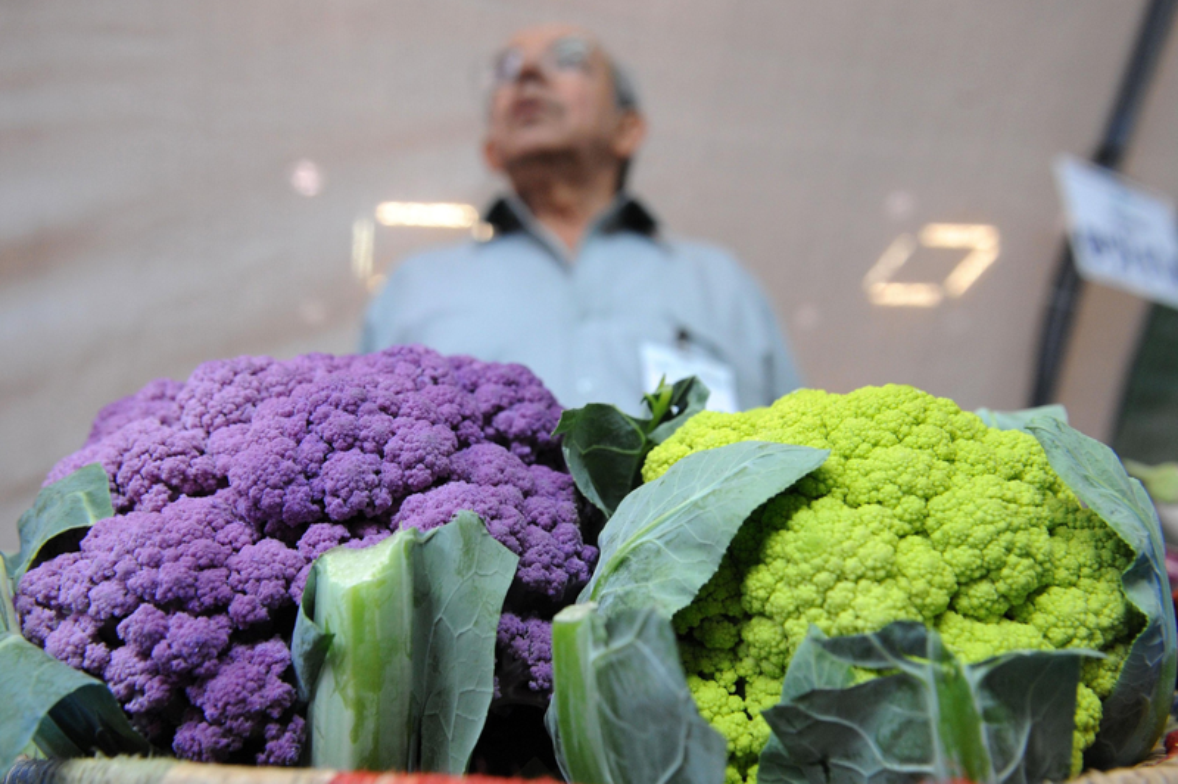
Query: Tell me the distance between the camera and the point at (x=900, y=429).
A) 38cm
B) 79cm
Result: A)
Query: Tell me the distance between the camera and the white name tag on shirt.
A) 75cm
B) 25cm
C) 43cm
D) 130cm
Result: A)
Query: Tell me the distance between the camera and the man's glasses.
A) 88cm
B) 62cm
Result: A)
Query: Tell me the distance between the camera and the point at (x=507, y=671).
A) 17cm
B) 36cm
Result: B)
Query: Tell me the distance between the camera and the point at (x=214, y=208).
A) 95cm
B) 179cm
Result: A)
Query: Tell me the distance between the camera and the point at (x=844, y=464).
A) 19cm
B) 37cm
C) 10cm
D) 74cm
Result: B)
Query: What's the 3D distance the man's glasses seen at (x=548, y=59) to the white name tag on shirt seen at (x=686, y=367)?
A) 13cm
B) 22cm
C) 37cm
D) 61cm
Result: C)
